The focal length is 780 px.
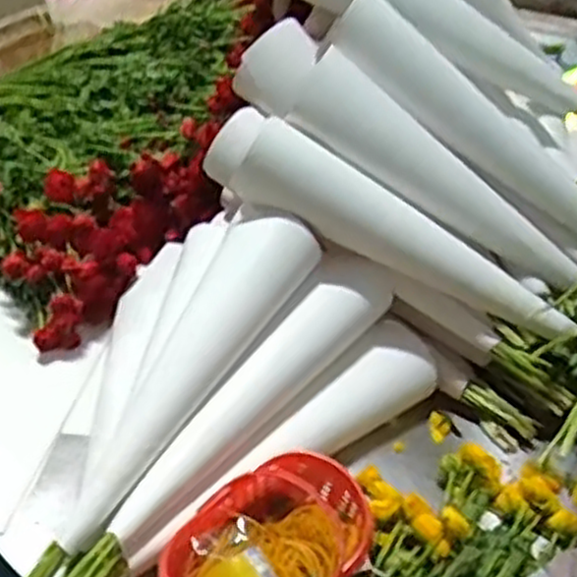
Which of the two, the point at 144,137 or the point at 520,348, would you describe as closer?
the point at 520,348

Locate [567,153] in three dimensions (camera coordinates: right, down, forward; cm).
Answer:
(37.3, -18.0, 105.0)

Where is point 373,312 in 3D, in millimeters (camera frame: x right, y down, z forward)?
(97, 27, 901)

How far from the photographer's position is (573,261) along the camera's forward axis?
919 millimetres

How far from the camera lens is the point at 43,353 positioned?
38.01 inches

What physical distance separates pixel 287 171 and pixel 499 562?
0.46 m

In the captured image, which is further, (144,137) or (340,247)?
(144,137)

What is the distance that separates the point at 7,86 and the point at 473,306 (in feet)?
2.70

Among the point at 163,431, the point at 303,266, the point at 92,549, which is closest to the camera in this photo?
the point at 92,549

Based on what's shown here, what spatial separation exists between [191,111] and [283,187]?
352mm

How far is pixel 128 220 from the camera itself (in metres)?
1.01

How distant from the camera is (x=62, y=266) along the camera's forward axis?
950 mm

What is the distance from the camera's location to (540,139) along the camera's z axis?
1.03m

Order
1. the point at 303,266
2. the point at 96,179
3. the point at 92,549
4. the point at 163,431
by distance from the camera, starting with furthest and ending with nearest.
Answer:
the point at 96,179
the point at 303,266
the point at 163,431
the point at 92,549

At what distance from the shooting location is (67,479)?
0.85 m

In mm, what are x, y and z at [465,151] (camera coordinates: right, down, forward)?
(202, -155, 896)

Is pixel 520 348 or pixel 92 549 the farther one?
pixel 520 348

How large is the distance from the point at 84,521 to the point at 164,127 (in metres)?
0.57

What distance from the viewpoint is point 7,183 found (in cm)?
100.7

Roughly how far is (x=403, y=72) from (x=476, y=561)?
520 millimetres

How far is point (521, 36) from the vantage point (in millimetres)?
978

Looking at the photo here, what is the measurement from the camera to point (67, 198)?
3.161ft

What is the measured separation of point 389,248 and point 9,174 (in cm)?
51.0
